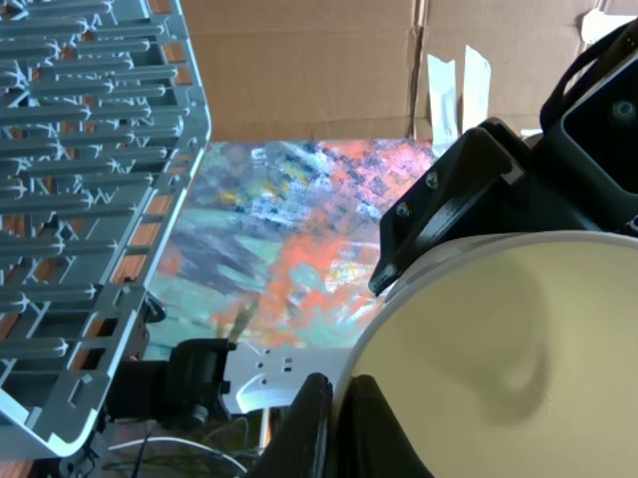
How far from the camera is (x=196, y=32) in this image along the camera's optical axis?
77.1 cm

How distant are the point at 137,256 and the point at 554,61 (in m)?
0.779

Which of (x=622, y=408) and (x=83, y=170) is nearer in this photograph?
(x=622, y=408)

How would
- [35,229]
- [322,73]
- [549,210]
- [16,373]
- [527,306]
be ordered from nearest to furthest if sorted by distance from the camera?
[527,306] → [549,210] → [16,373] → [35,229] → [322,73]

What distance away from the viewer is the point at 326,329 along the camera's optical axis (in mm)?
1343

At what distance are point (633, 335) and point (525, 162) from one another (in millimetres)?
97

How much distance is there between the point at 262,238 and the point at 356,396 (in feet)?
3.416

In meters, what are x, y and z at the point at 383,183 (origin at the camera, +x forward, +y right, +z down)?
(0.972, 0.146, -0.124)

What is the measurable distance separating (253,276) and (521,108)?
78.2 cm

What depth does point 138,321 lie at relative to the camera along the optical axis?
1.873 feet

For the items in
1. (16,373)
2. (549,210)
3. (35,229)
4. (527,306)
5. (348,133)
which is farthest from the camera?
(348,133)

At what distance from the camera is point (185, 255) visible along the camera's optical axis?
3.855 ft

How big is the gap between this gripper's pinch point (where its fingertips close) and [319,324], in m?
1.252

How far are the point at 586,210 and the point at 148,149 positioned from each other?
53.1cm

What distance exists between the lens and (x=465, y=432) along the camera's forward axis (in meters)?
0.114

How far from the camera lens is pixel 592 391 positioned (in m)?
0.109

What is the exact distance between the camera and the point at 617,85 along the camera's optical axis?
143mm

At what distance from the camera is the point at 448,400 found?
0.372 feet

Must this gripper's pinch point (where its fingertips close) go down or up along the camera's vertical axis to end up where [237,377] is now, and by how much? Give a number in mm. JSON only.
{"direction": "down", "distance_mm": 109}

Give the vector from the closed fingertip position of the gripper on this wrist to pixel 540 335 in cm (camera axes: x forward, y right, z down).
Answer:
(1.3, 5.3, -0.9)

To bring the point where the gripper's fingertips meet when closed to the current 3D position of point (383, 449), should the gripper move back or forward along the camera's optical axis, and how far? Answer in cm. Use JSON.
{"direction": "back", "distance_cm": 3.4}

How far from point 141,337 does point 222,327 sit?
0.822 meters

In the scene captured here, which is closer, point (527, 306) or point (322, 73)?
point (527, 306)

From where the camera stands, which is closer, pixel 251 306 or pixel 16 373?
pixel 16 373

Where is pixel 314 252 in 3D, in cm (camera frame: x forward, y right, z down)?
(113.3, -1.1, 3.7)

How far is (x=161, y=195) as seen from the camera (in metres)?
0.554

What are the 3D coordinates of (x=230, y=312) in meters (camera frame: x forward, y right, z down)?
(1.326, -0.267, 0.224)
